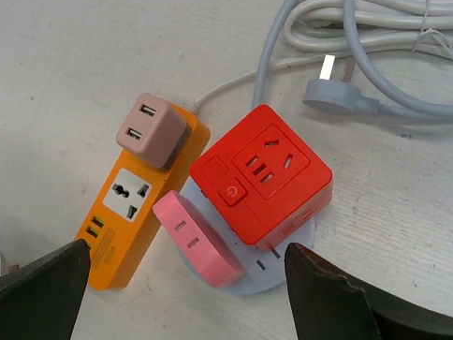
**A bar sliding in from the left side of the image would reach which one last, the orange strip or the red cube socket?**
the red cube socket

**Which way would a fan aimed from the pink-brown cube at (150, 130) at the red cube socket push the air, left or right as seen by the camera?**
right

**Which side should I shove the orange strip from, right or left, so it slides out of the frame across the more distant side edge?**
left

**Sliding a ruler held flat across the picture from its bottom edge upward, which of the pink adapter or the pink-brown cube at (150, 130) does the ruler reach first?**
the pink adapter

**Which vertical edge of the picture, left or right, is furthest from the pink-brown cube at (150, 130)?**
right

